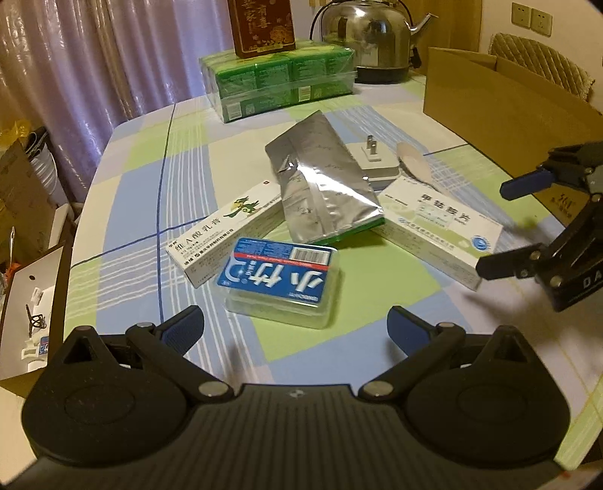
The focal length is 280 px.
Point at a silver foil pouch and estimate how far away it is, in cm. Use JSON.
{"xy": [320, 192], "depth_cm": 24.5}
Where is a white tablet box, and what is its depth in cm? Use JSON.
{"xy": [441, 230], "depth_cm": 21.8}
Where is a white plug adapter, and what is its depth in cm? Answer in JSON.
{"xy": [372, 166], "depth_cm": 28.8}
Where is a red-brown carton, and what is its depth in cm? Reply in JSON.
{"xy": [261, 25], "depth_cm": 39.0}
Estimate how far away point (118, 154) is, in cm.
42.6
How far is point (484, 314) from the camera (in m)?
0.187
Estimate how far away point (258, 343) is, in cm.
19.3
